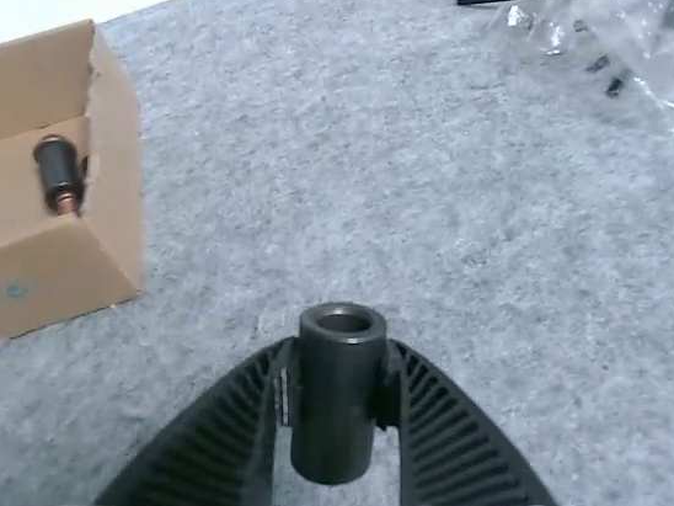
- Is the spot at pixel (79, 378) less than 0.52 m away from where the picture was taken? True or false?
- true
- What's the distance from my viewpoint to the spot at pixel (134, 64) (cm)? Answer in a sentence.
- Looking through the camera, the spot at pixel (134, 64) is about 36.0 cm away.
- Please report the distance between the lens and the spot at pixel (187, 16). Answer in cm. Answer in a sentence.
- From where the picture was taken, the spot at pixel (187, 16) is about 38.6 cm away.
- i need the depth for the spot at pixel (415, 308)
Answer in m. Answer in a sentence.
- Seen from the camera, the spot at pixel (415, 308) lies at a depth of 0.212 m.
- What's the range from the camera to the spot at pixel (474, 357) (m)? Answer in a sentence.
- The depth of the spot at pixel (474, 357) is 0.195 m.
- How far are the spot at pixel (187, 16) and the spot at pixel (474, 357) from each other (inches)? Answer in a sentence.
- The 3D distance between the spot at pixel (187, 16) and the spot at pixel (474, 357) comes to 12.4 in.
